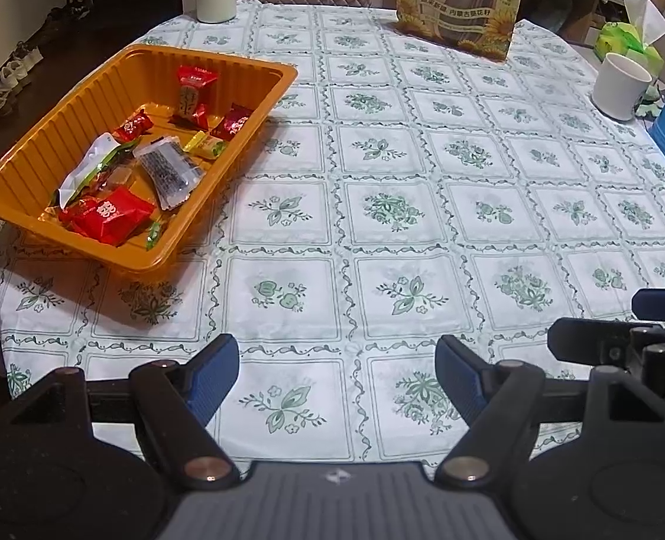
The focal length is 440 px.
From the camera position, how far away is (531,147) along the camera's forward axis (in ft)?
1.54

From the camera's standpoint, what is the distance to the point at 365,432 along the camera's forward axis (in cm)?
27.0

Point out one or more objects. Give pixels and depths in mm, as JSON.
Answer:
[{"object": "orange tray", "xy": [24, 169], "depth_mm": 322}]

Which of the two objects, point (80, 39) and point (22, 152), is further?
point (80, 39)

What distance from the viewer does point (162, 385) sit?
8.6 cm

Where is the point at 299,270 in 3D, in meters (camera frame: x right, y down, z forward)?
(-0.025, 0.000, 0.341)

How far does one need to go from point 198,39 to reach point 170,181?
1.121ft

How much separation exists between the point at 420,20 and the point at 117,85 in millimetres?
459

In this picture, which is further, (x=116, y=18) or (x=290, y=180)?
(x=116, y=18)

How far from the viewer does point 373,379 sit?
29.4 cm

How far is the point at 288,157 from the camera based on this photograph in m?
0.42

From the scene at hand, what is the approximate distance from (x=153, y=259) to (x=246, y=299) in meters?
0.08

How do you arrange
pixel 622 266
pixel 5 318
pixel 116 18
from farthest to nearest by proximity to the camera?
pixel 116 18
pixel 622 266
pixel 5 318

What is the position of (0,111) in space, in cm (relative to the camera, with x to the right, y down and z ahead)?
(-161.4, -72.2, 157.8)

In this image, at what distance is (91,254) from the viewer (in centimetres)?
25.6

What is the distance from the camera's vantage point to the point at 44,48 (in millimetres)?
1999

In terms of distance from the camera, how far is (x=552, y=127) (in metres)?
0.50

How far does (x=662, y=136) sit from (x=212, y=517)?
2.357 ft
